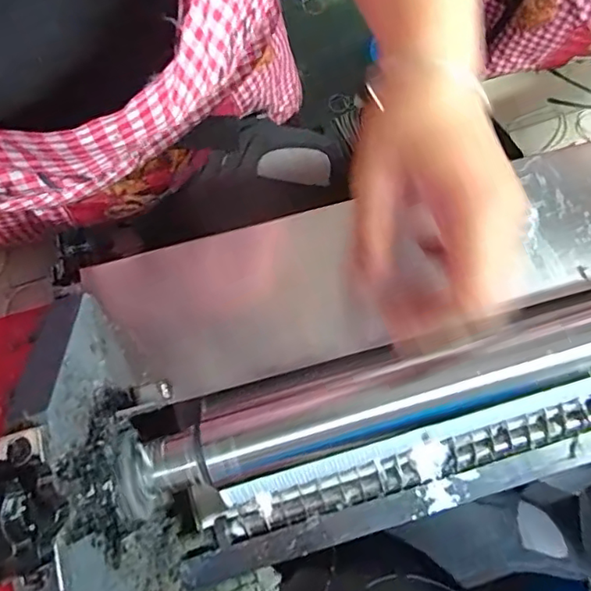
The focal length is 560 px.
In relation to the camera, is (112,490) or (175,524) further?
(175,524)

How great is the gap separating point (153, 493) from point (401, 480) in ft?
0.519

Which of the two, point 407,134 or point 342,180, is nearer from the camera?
point 407,134

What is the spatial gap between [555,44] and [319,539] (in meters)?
0.498

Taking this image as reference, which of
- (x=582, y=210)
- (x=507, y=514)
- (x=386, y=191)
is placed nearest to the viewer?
(x=386, y=191)

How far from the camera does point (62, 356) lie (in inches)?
12.40

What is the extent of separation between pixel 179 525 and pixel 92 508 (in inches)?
4.24

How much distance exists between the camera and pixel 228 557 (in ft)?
1.286

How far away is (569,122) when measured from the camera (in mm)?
584

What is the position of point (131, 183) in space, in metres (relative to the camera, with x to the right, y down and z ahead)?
(-0.124, -0.087, 0.431)

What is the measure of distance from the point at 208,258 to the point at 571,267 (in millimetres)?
281

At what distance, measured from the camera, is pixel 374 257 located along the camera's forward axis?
269 millimetres

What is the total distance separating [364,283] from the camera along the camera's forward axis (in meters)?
0.276

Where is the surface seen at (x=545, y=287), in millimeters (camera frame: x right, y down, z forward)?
(165, -6, 361)

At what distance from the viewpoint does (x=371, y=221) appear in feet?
0.869

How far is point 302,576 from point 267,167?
34.4cm

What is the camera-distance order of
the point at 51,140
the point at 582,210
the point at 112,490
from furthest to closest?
the point at 582,210 > the point at 112,490 > the point at 51,140

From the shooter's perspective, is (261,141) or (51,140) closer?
(51,140)

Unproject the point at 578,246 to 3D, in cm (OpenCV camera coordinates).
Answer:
(18.9, -3.4, 36.3)

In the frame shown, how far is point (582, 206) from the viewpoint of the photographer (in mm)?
365

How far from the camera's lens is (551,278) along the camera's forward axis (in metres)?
0.360

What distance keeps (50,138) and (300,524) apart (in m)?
0.296

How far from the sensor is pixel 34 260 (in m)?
0.571
